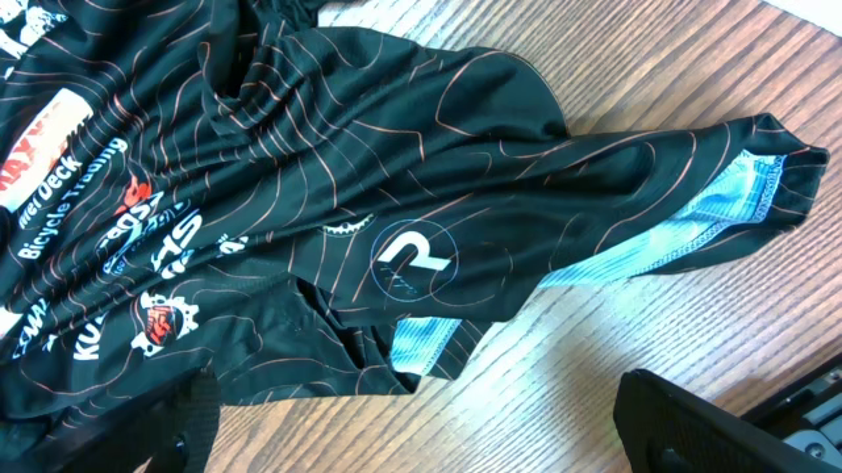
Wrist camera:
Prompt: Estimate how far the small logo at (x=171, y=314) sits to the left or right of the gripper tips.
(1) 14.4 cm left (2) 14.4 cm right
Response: (1) 14.4 cm left

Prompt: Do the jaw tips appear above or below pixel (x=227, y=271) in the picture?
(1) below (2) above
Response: (1) below

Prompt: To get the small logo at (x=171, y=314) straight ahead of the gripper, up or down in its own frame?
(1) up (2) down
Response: (2) down

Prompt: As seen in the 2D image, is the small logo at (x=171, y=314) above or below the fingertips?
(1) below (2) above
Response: (2) above

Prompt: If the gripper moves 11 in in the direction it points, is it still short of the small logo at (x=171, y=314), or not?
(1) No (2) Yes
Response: (1) No

